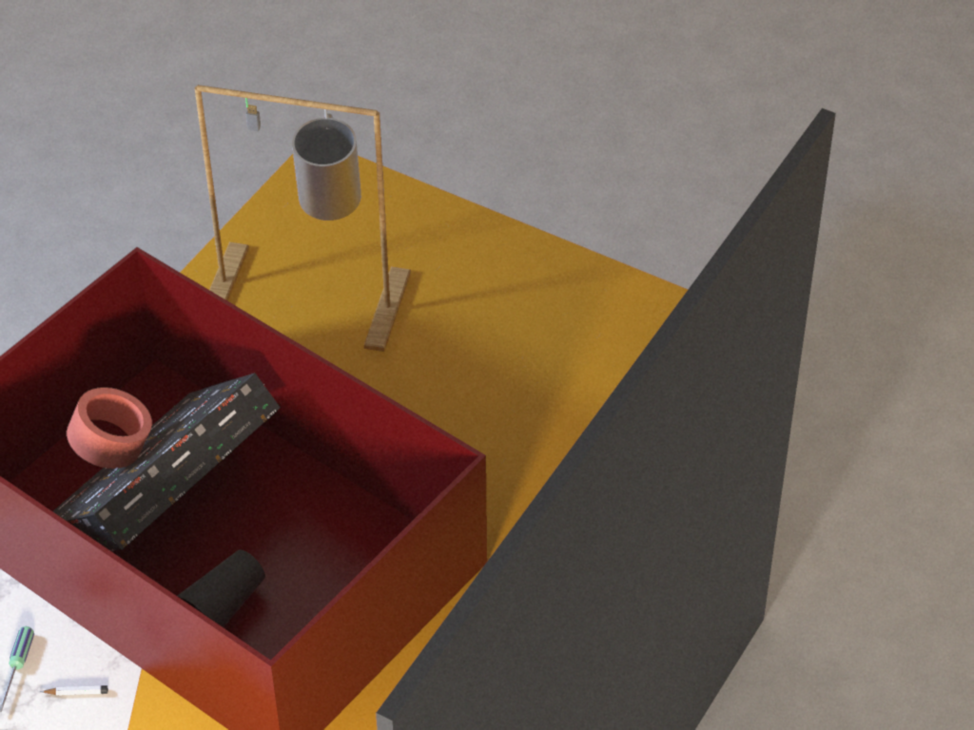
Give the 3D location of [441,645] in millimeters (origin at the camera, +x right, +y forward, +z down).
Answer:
(-48, 2387, 296)

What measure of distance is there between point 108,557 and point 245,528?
0.327m

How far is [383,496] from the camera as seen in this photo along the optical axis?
3034 millimetres

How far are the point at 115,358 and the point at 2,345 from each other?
1.139 metres

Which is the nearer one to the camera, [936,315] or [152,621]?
[152,621]

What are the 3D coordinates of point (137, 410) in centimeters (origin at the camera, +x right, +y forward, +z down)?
(-45.4, 294.5, 5.9)

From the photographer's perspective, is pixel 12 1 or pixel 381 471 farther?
pixel 12 1

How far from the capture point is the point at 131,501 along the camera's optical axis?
284.0 cm

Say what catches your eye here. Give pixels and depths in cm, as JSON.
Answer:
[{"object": "screwdriver", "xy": [18, 655], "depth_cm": 286.0}]

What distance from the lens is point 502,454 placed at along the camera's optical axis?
10.173ft

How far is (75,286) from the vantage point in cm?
431.0

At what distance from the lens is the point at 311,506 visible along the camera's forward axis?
9.968 feet

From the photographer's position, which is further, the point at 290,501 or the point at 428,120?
the point at 428,120

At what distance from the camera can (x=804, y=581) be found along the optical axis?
383.1 cm

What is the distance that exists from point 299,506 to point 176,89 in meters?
1.858

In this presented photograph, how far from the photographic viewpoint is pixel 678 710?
347.4cm

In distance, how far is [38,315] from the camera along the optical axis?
426.0 centimetres

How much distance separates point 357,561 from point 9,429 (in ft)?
1.630
